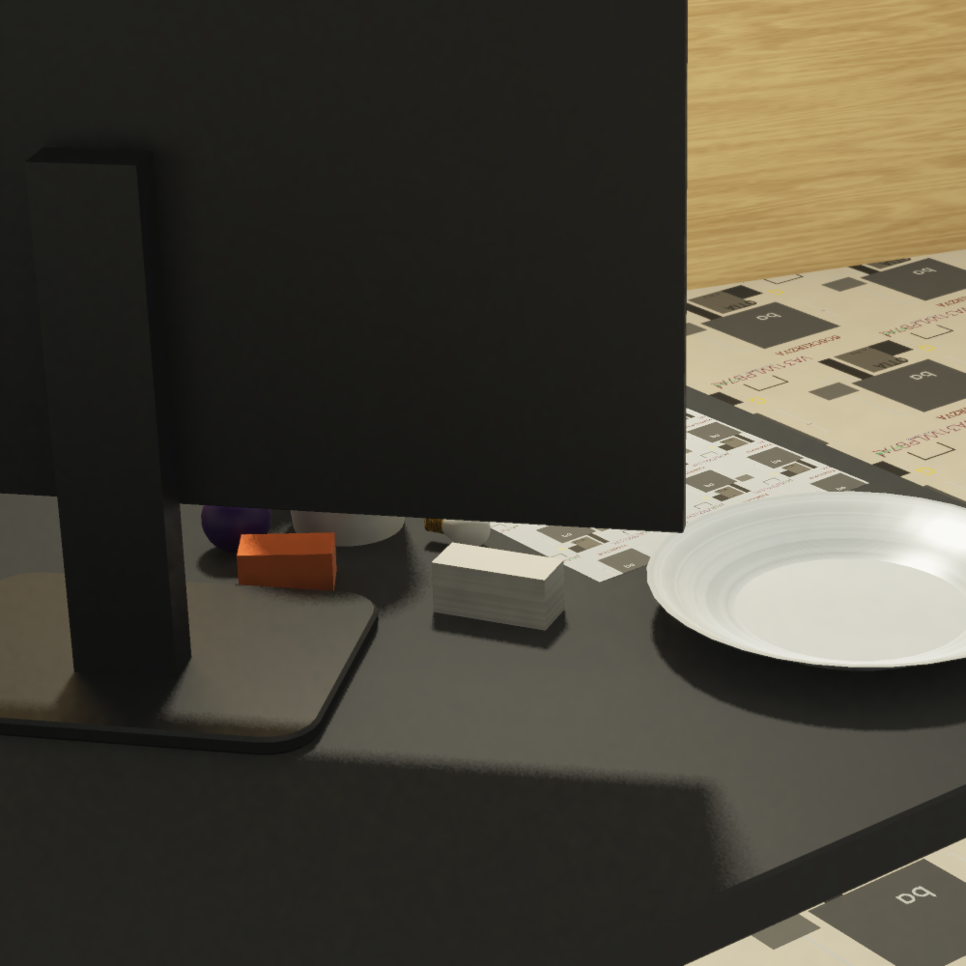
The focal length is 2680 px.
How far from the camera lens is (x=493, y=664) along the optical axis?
1.388 m

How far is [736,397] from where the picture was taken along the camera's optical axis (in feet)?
12.416

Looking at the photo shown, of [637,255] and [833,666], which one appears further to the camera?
[833,666]

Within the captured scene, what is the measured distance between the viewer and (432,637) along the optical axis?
141.9 centimetres

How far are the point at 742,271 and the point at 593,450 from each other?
2982 mm

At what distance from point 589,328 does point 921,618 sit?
274 millimetres

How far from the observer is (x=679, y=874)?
3.916ft

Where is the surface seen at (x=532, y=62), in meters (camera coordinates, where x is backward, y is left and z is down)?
(-1.223, -0.023, -0.192)

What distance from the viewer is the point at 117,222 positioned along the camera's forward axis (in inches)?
49.88

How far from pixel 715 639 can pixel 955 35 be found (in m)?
3.033

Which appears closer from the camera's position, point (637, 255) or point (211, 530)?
point (637, 255)

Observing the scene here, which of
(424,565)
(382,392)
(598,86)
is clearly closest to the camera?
(598,86)

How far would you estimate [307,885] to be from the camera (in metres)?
1.194

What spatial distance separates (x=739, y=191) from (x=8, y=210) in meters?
2.963

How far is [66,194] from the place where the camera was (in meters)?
1.267

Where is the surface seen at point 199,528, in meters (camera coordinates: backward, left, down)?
(-1.557, 0.165, 0.027)

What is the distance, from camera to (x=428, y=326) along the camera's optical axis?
50.59 inches
